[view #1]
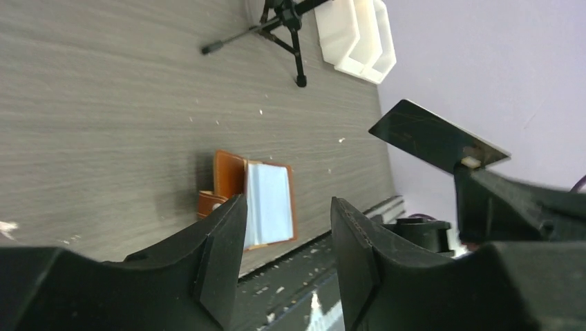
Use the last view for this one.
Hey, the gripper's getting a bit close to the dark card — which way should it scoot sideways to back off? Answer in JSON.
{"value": "left"}
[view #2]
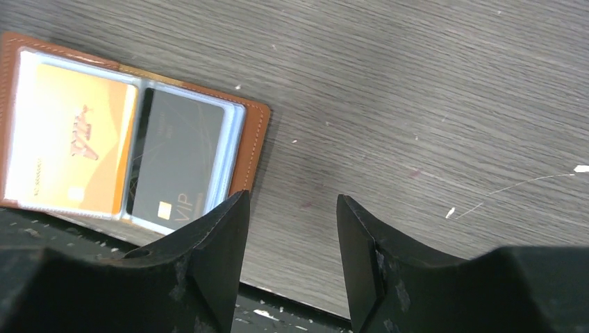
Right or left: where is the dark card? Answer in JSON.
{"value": "left"}
